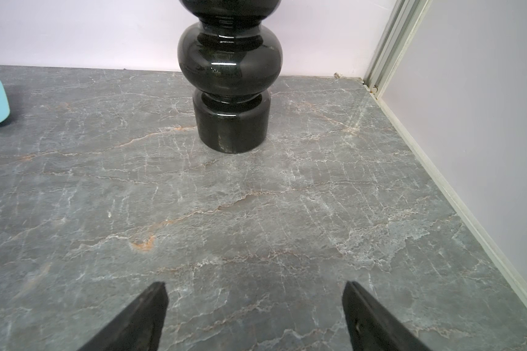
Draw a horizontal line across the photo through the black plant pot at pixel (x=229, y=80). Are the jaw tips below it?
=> Yes
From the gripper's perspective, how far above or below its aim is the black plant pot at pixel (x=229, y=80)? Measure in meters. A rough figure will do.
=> Up 0.08 m
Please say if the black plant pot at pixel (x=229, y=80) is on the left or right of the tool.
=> Left
